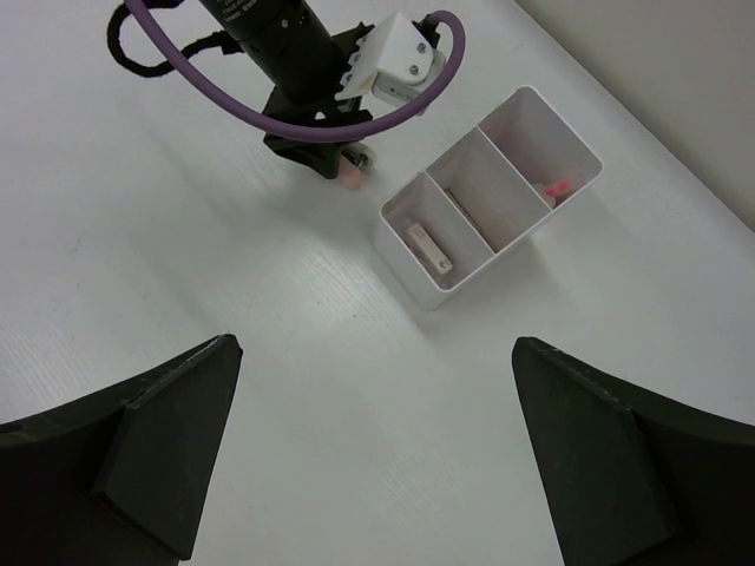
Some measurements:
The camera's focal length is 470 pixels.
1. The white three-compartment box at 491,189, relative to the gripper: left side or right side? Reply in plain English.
Relative to the gripper, the white three-compartment box at 491,189 is on the right.
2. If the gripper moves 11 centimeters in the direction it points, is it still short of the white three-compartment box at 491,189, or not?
yes
